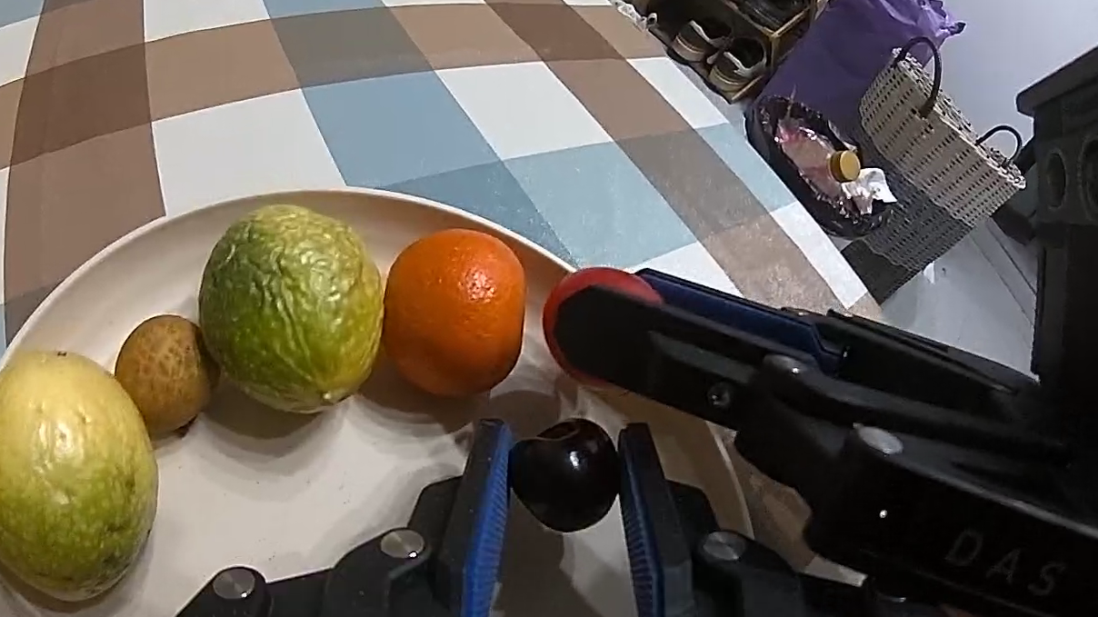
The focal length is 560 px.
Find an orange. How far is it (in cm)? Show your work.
Pixel: (454, 285)
Edges: (449, 396), (459, 229)
Size in the image = √((459 - 449)² + (396 - 229)²) = 167 px
True size ≈ 4.1 cm
Distance = focal length · true size / size in the image = 560 · 4.1 / 167 = 13.7 cm
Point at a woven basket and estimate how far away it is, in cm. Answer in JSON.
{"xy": [944, 179], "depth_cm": 78.4}
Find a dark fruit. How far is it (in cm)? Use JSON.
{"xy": [566, 470], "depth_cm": 11.7}
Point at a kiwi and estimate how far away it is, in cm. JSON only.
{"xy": [167, 372], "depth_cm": 10.0}
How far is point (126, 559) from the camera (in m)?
0.075
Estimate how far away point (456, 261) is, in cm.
13.1
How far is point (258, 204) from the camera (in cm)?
13.6
